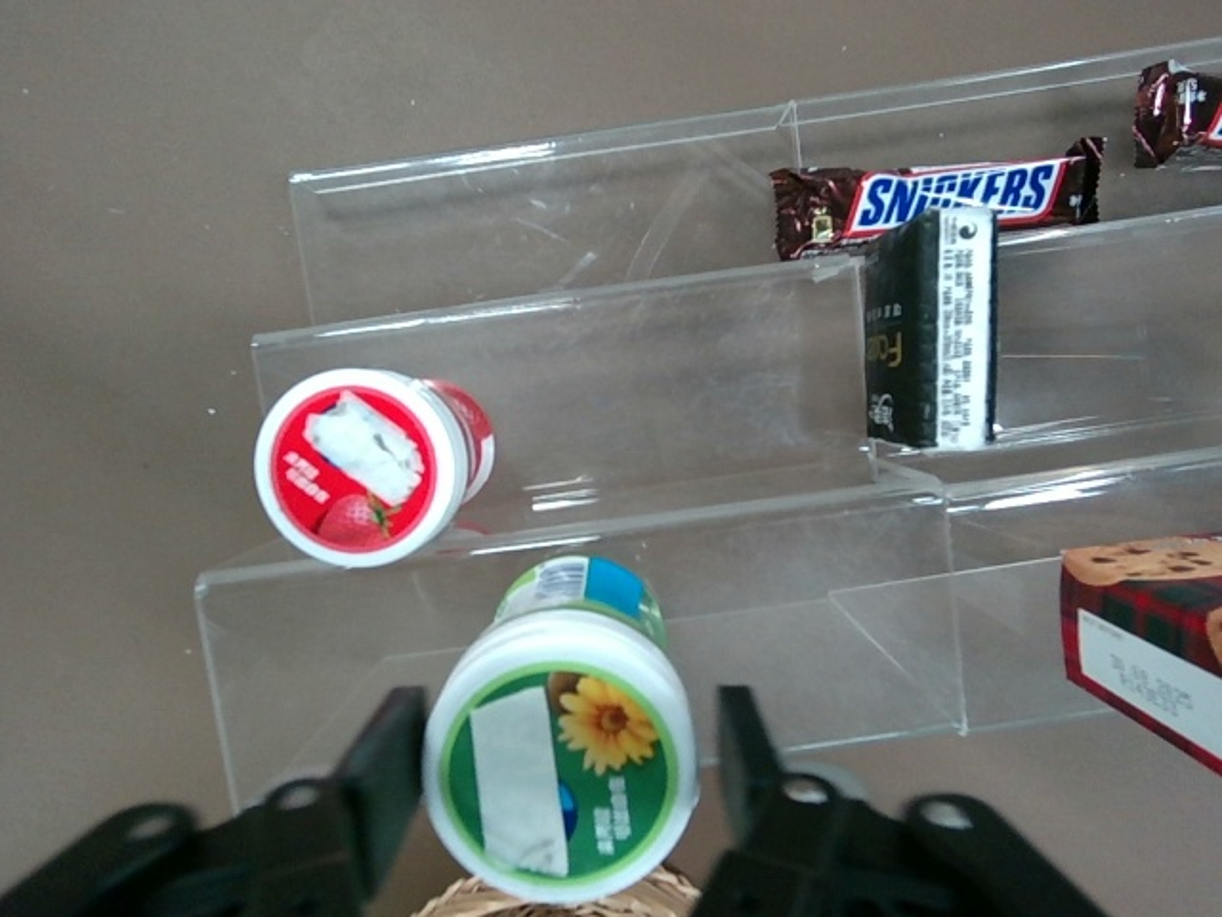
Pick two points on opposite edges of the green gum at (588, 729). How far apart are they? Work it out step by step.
Real size ≈ 5.1 cm
Edge pixels: (426, 729), (694, 729)
Size in pixels = 694 - 426 = 268 px
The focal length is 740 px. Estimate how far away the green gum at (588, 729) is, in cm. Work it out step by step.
Distance = focal length × real size / size in pixels = 740 × 5.1 / 268 = 14.1 cm
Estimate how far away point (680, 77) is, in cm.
35.6
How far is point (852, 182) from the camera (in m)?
0.316
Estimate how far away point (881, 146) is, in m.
0.359
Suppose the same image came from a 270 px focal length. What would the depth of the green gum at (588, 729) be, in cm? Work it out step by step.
Distance = focal length × real size / size in pixels = 270 × 5.1 / 268 = 5.1 cm
